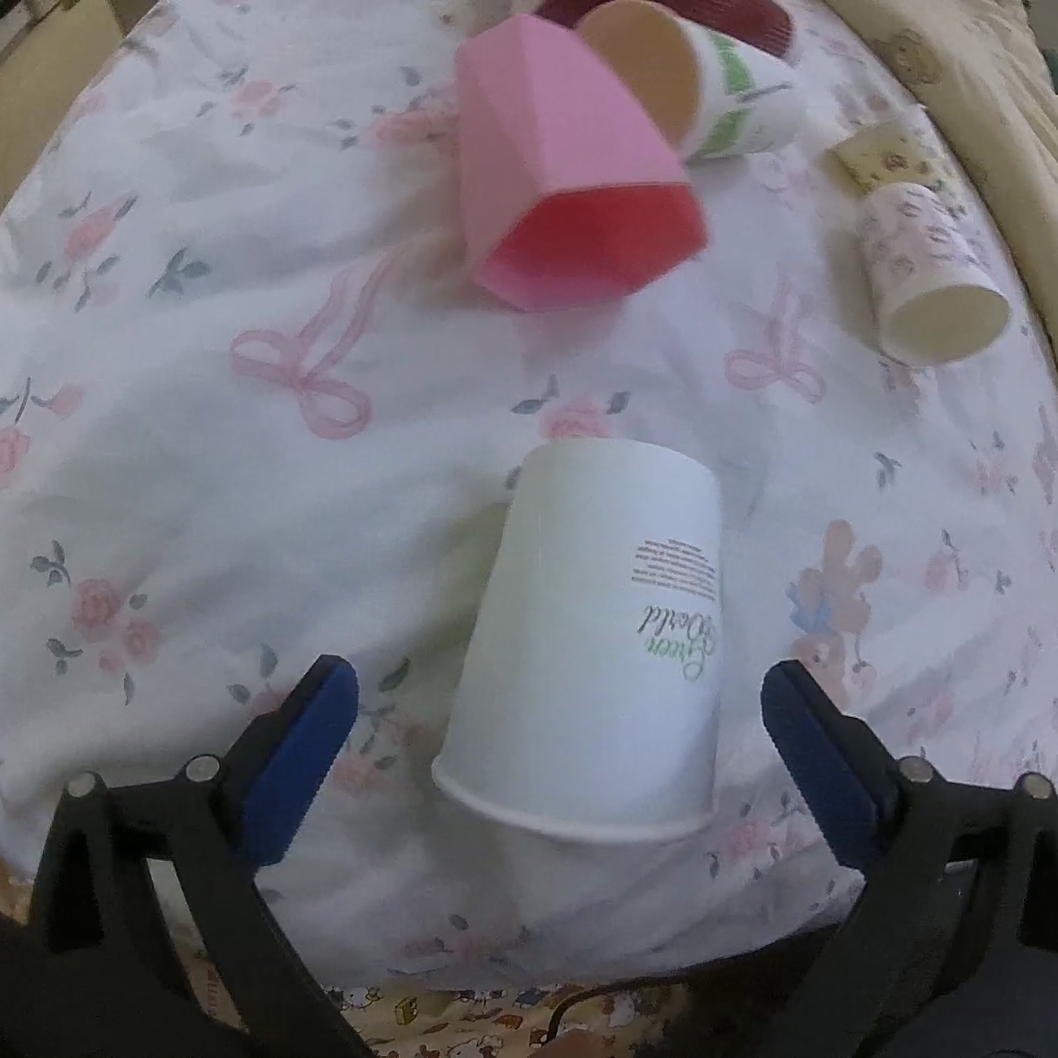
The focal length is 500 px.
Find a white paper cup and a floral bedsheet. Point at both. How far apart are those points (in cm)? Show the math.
White paper cup: at (596, 644), depth ≈ 9.3 cm
Floral bedsheet: at (149, 456), depth ≈ 10.7 cm
Difference in the image plane ≈ 13.1 cm
Depth difference = 10.7 - 9.3 = 1.4 cm
Distance = √(difference in the image plane² + depth difference²) = √(13.1² + 1.4²) = 13.2 cm
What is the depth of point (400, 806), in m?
0.126
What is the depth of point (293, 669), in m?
0.120
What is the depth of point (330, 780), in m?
0.121
